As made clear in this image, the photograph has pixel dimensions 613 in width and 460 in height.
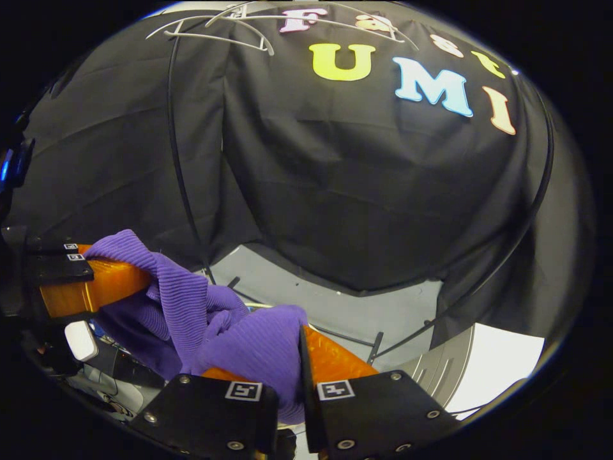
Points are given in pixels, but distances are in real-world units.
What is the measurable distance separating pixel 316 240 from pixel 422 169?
0.648 metres

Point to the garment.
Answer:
[197, 307]

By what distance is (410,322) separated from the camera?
3.086ft

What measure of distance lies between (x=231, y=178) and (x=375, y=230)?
79.6 centimetres

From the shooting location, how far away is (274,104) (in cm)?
75.2

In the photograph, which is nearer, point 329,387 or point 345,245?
point 329,387

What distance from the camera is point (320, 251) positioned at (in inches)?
42.93

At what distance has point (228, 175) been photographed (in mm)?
998

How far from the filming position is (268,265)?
1.208 metres

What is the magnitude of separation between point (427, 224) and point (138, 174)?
130.7cm

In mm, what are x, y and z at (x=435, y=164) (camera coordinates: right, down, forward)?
(534, -303, 675)

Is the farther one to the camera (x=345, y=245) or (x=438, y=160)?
(x=345, y=245)

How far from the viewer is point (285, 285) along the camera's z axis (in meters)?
1.111

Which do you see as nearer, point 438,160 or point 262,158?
point 438,160

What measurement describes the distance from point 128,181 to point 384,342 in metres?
1.455

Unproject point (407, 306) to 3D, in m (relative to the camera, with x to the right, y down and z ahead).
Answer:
(0.603, 0.503, 1.023)

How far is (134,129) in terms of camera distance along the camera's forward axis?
49.6cm

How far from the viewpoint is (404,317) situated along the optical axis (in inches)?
38.09
